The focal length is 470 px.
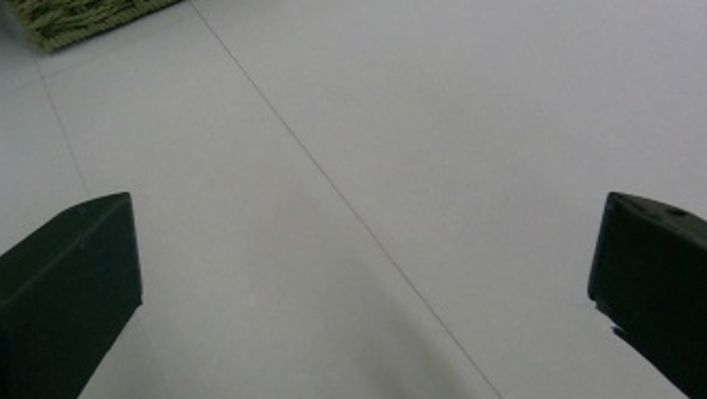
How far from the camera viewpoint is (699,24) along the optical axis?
257mm

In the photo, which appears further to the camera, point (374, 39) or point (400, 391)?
point (374, 39)

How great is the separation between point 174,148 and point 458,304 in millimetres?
141

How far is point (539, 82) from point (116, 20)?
0.754ft

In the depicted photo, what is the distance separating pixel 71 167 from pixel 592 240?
226 millimetres

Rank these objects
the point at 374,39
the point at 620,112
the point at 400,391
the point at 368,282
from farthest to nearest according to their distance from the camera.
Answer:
1. the point at 374,39
2. the point at 620,112
3. the point at 368,282
4. the point at 400,391

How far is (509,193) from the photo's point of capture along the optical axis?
20.0cm

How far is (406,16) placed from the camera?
0.26 metres

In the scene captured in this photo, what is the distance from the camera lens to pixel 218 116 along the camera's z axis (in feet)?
0.72

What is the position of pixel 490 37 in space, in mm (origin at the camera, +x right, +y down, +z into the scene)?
(73, -87, 250)

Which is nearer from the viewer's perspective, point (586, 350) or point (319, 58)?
point (586, 350)

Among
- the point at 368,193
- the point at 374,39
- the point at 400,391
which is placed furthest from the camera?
the point at 374,39

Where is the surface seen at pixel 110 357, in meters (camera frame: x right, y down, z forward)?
(-0.087, 0.056, 0.161)

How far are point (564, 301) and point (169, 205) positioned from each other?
0.524 ft

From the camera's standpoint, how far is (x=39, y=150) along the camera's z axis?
8.24 inches

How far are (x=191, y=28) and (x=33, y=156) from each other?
108 millimetres

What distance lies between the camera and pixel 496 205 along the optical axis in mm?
196

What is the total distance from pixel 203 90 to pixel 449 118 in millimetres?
123

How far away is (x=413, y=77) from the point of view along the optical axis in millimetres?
235

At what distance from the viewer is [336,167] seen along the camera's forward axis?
0.21m

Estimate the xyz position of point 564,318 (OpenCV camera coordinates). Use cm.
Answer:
(7.5, 4.2, 17.2)

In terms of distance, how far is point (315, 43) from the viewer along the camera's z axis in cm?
24.8

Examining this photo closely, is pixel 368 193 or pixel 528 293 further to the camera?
pixel 368 193
